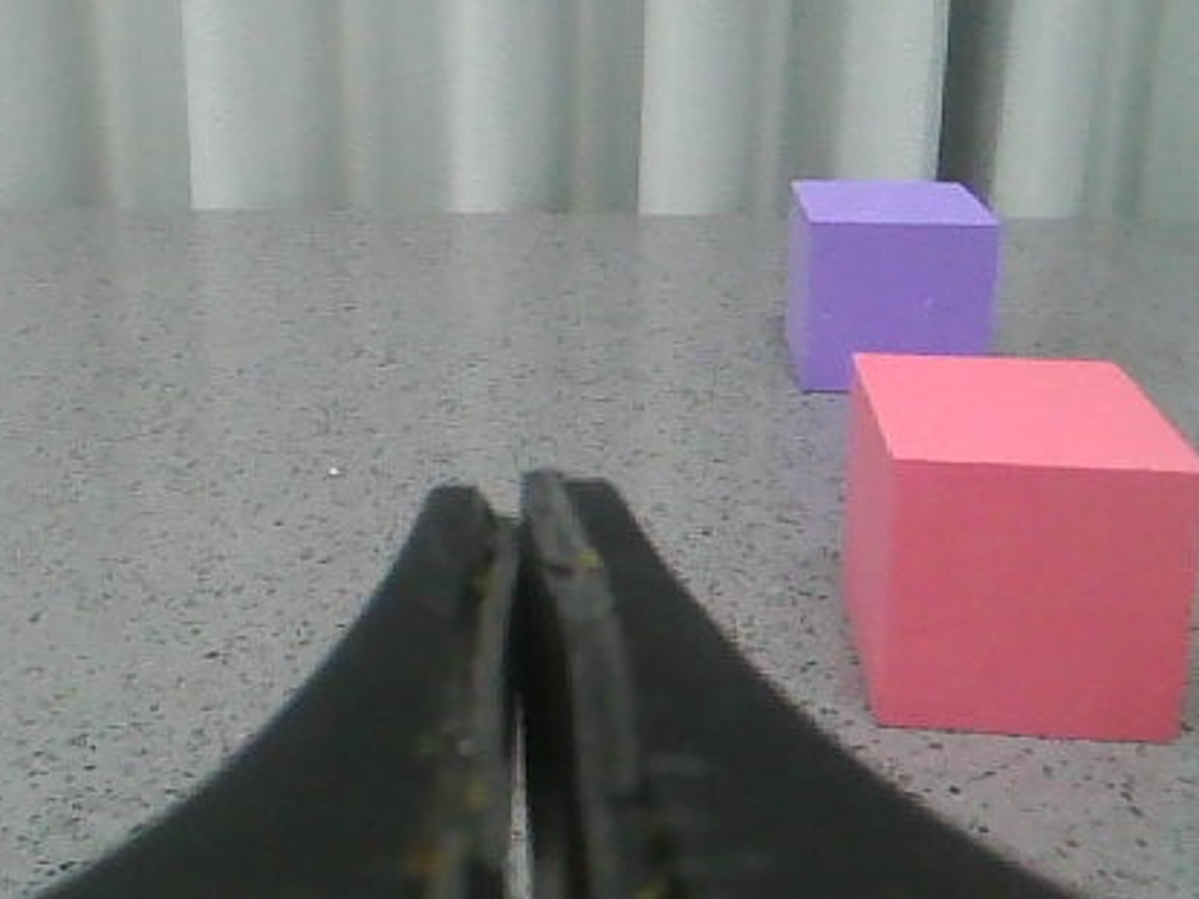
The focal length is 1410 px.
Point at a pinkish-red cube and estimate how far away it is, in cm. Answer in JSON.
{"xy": [1021, 492], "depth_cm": 28.1}
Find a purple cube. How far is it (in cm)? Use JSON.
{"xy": [894, 261], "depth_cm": 46.8}
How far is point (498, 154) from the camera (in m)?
0.724
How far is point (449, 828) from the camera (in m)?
0.069
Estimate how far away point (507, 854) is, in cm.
8.4
